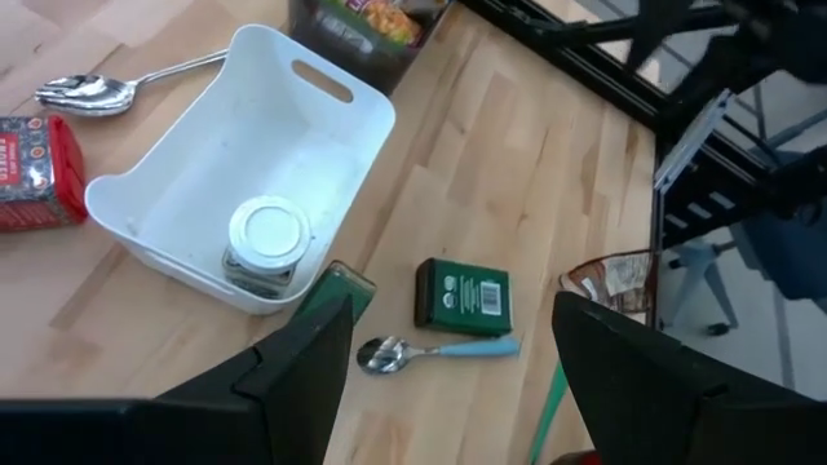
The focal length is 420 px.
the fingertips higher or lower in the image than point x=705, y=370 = Higher.
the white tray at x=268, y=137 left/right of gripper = Left.
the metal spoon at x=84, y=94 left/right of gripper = Left.
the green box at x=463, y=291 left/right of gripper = Right.
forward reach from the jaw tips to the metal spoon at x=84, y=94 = 23.3 centimetres.
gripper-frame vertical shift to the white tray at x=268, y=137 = Up 1.1 centimetres.
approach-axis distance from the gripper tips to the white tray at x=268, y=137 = 28.7 centimetres.
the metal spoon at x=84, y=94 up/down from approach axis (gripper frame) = Up 4.9 centimetres.
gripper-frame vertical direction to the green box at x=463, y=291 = Down.
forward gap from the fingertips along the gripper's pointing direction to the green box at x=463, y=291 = 23.1 centimetres.
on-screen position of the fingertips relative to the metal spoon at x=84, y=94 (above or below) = Below.
